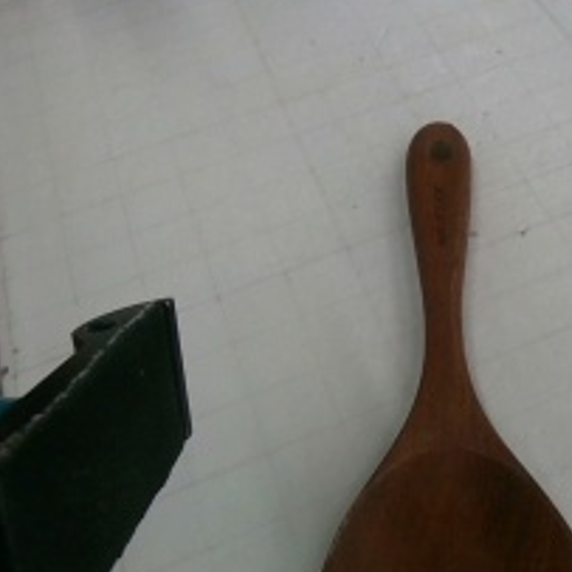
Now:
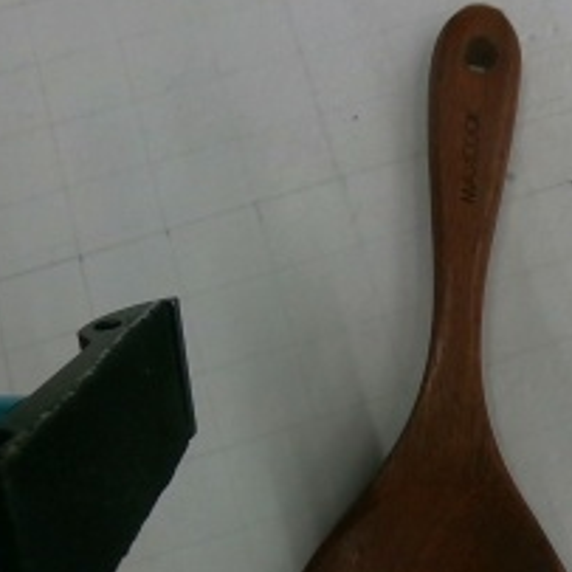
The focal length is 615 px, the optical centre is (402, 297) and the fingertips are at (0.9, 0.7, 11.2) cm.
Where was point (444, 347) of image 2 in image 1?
[433, 344]
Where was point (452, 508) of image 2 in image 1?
[456, 466]
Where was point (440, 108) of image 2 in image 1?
[415, 187]
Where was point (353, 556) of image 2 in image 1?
[378, 514]
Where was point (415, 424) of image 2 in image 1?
[419, 404]
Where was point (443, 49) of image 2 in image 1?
[413, 151]
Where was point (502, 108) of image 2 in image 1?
[461, 184]
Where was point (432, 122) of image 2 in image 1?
[411, 200]
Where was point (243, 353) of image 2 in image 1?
[279, 379]
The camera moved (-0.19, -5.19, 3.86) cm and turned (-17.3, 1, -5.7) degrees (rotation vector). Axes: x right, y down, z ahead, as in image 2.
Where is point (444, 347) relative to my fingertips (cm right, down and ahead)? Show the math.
In image 1: (433, 344)
Lens distortion: small
Corrected for the turn = (433, 344) rotated by (17.3, -1, 5.7) degrees = (427, 159)
Parallax in y = 159 - 347 = -188 px
Pixels from centre = 159 - 297 = -138 px
Depth = (focal length × move down - pixels from centre × move ahead) / parallax = (615 × (-5.19) - (-138) × 3.86) / (-188) = (-3191.85 - (-532.68)) / (-188) = -2659.17 / (-188) = 14.1 cm
Right of the camera = (x - centre x) × depth / focal length = (444 - 402) × 14.1 / 615 = 1.0 cm
Down from the camera = (y - centre y) × depth / focal length = (347 - 297) × 14.1 / 615 = 1.1 cm
Offset = (right, down, depth) - fingertips = (1.0, 1.1, 14.1) - (0.9, 0.7, 11.2) = (0.1, 0.4, 2.9) cm
Is that point where the fingertips would close? no
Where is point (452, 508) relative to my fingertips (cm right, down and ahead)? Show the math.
In image 1: (456, 466)
Lens distortion: small
Corrected for the turn = (456, 466) rotated by (17.3, -1, 5.7) degrees = (436, 280)
Parallax in y = 280 - 508 = -228 px
Pixels from centre = 280 - 297 = -17 px
Depth = (focal length × move down - pixels from centre × move ahead) / parallax = (615 × (-5.19) - (-17) × 3.86) / (-228) = (-3191.85 - (-65.62)) / (-228) = -3126.23 / (-228) = 13.7 cm
Right of the camera = (x - centre x) × depth / focal length = (452 - 402) × 13.7 / 615 = 1.1 cm
Down from the camera = (y - centre y) × depth / focal length = (508 - 297) × 13.7 / 615 = 4.7 cm
Offset = (right, down, depth) - fingertips = (1.1, 4.7, 13.7) - (0.9, 0.7, 11.2) = (0.2, 4.0, 2.5) cm
Is that point where the fingertips would close? no
